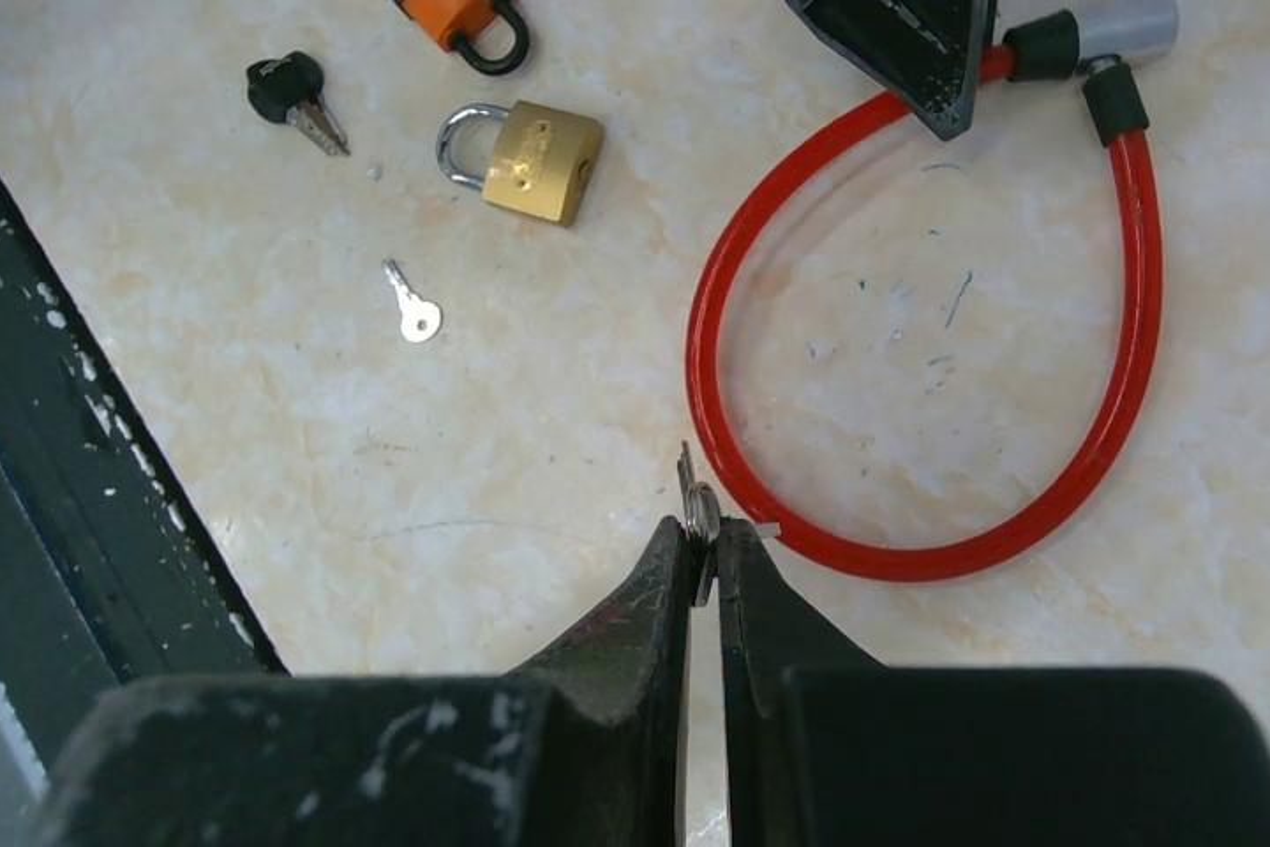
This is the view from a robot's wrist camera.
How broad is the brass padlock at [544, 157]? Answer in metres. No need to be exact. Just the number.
0.05
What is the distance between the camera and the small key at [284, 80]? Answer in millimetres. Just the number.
352
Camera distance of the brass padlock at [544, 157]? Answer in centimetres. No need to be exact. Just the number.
32
